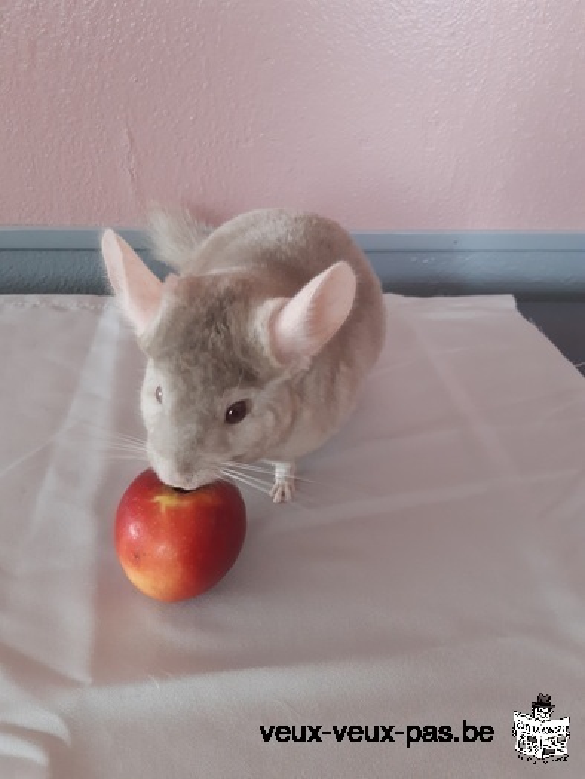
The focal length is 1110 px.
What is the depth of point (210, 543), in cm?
59.3
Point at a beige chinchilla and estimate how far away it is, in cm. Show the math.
Pixel: (248, 340)
Opposite edges: (198, 485), (290, 212)
Size in pixels = sqrt((290 - 198)^2 + (485 - 212)^2) = 288 px
Real size ≈ 16.2 cm
Distance from the camera = focal length * real size / size in pixels = 1110 * 16.2 / 288 = 62.4 cm
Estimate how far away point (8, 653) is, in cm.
58.5
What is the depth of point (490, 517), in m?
0.690
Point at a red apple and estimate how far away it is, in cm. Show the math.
Pixel: (178, 536)
Opposite edges: (116, 551), (245, 520)
Size in pixels = sqrt((245 - 116)^2 + (551 - 520)^2) = 133 px
Real size ≈ 7.2 cm
Distance from the camera = focal length * real size / size in pixels = 1110 * 7.2 / 133 = 60.1 cm
